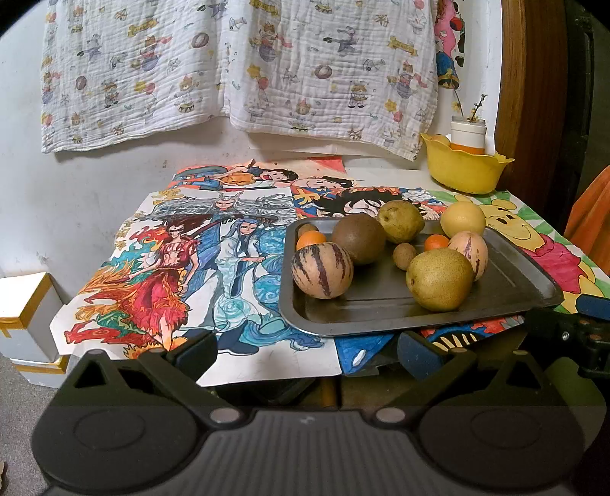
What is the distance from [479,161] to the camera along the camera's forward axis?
451 mm

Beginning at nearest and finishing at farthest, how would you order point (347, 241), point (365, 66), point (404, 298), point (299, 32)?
1. point (404, 298)
2. point (347, 241)
3. point (299, 32)
4. point (365, 66)

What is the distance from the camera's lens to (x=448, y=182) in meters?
0.53

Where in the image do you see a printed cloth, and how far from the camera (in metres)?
(236,65), 0.417 metres

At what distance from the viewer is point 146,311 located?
232 mm

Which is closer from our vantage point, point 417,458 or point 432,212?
point 417,458

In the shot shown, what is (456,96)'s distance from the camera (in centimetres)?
54.6

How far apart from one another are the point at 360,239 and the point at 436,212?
23.3 cm

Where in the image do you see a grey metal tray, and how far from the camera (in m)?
(381, 309), 0.239 m

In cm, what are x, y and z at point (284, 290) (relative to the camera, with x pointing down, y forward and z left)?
(2.3, 24.0, 1.9)

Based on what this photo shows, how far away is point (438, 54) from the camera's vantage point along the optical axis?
47.9 centimetres

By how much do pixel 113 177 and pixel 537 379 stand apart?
77.5cm

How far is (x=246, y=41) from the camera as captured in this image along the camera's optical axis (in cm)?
38.9

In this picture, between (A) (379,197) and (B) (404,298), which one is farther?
(A) (379,197)

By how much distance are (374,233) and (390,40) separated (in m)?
0.49

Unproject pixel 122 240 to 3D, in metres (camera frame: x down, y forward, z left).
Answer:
(-0.030, 0.307, 0.240)

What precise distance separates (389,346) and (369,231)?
0.410 feet

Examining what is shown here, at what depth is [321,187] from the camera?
0.50 meters

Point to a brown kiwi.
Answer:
(358, 239)

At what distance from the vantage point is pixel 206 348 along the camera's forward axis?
4.77 inches
